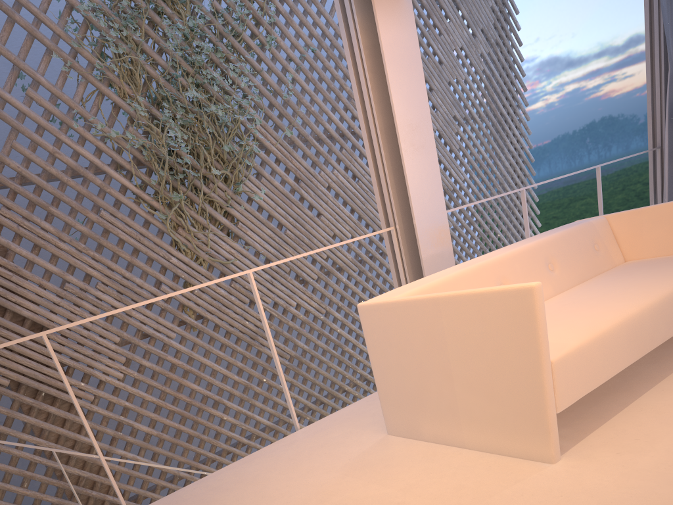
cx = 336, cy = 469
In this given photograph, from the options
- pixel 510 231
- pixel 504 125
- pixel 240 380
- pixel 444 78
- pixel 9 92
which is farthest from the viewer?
pixel 510 231

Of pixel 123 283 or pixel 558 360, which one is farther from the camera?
pixel 123 283

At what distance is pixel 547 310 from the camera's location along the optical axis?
1330 mm

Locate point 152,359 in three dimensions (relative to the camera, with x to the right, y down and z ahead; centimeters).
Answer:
(-144, -86, 423)

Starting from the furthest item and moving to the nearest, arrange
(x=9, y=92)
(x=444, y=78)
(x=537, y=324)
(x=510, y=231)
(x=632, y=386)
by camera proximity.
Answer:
(x=510, y=231), (x=444, y=78), (x=9, y=92), (x=632, y=386), (x=537, y=324)

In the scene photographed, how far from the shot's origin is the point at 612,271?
1565 mm

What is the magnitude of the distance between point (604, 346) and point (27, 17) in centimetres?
428

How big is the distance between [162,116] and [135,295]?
2.92ft

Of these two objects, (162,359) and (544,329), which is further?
(162,359)

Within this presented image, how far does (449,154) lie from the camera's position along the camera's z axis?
4159 mm

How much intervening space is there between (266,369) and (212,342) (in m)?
0.37

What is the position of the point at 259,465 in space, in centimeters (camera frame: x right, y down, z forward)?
(-21, -1, 149)

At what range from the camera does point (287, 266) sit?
10.8 feet

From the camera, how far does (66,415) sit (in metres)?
2.54

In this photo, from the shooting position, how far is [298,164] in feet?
10.6

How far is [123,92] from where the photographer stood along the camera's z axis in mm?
2550

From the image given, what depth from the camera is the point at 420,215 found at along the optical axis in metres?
1.71

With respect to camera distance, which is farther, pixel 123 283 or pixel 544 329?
pixel 123 283

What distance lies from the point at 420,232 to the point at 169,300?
5.34 ft

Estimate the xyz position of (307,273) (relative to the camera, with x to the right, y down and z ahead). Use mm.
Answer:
(-180, -1232, 3398)

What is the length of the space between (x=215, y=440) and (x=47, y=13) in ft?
9.87

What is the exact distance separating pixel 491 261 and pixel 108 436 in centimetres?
348

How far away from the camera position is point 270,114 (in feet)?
10.1
